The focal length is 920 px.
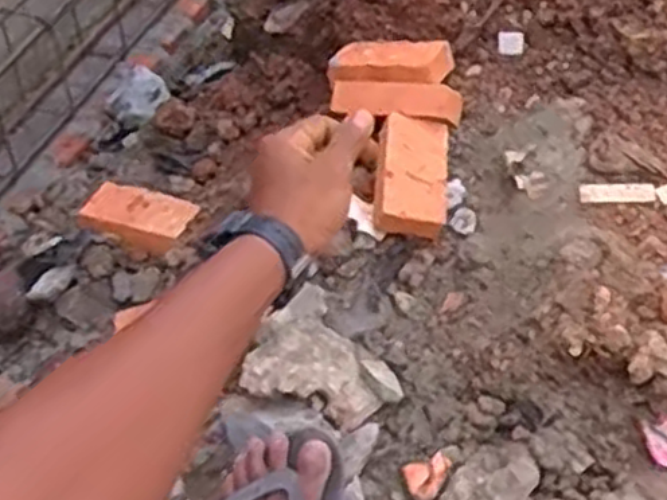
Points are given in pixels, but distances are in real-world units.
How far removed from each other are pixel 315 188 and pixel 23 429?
263 millimetres

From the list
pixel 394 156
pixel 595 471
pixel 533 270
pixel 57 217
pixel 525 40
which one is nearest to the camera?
pixel 595 471

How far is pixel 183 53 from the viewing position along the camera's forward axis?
191.8cm

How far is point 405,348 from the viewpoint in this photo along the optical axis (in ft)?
3.474

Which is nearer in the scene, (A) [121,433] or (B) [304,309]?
(A) [121,433]

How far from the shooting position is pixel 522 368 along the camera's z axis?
0.973 meters

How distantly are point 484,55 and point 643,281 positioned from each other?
1.502ft

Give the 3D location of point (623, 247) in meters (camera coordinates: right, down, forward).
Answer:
(0.330, -0.002, 1.024)

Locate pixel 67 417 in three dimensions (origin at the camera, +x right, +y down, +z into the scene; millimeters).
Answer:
(-126, 79, 459)

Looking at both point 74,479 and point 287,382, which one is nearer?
point 74,479

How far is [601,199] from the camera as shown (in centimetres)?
106.9

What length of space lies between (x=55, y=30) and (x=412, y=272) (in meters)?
0.971

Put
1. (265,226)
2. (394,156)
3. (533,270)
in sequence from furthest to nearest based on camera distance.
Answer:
(394,156) → (533,270) → (265,226)

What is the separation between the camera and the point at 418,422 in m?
0.998

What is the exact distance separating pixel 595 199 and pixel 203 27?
1.165 m

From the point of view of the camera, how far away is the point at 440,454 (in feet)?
3.170

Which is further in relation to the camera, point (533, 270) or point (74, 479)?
point (533, 270)

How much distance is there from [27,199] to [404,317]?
769mm

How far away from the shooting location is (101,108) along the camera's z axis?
1683 millimetres

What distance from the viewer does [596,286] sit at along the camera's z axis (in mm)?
955

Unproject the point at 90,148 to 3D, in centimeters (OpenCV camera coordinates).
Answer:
(-43.2, -18.5, 167.3)

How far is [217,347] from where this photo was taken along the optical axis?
0.552 metres

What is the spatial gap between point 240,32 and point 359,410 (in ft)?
3.322
